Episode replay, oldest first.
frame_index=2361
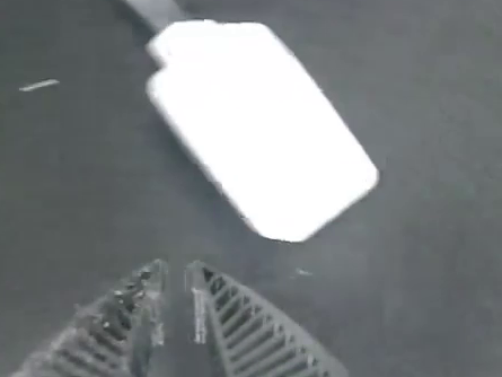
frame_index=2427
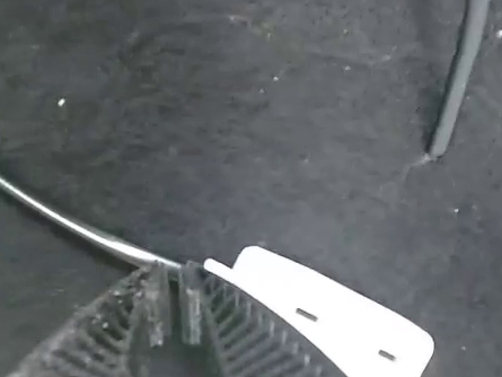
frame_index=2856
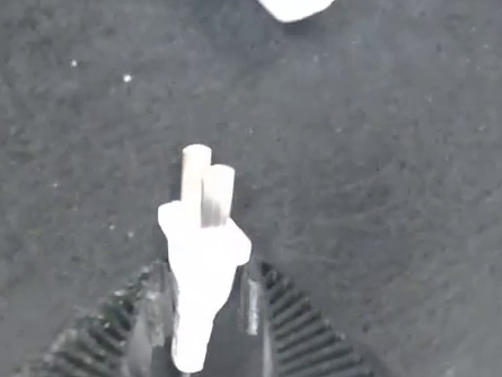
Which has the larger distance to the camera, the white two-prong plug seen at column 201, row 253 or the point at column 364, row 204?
The point at column 364, row 204 is further.
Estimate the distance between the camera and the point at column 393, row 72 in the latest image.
It's roughly 0.125 m from the lens.
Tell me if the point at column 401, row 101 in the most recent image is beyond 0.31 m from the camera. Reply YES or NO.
NO.
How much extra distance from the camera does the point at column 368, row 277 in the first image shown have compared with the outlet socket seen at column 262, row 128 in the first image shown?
by 0.021 m
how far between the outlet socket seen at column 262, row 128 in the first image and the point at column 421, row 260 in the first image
Looks like 0.065 m.
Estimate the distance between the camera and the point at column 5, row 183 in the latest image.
I'd say 0.105 m.
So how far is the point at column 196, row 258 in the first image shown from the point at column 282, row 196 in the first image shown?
Around 0.032 m.
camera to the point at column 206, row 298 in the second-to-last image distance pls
Close to 0.112 m.
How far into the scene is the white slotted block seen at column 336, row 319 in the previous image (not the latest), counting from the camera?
The depth is 0.127 m.
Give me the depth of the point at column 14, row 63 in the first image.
About 0.133 m.
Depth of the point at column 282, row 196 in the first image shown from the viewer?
About 0.136 m.
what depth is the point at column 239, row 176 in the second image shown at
The point at column 239, row 176 in the second image shown sits about 0.130 m away.
